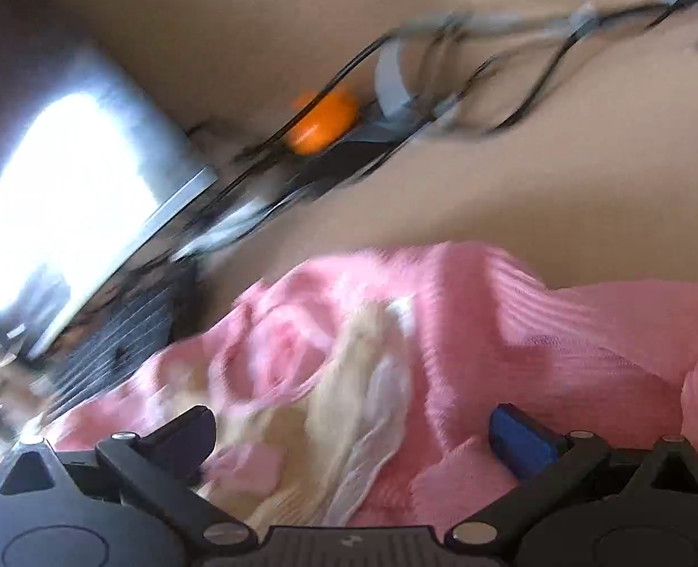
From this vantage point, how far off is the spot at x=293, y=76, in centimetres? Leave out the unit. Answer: 36.4
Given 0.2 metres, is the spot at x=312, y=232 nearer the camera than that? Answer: no
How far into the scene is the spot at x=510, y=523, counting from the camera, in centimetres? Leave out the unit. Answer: 5.5
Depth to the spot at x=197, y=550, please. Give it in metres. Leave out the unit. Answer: 0.050
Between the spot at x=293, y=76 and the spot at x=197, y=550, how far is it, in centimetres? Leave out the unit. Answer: 39.4
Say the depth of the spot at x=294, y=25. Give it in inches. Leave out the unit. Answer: 12.6
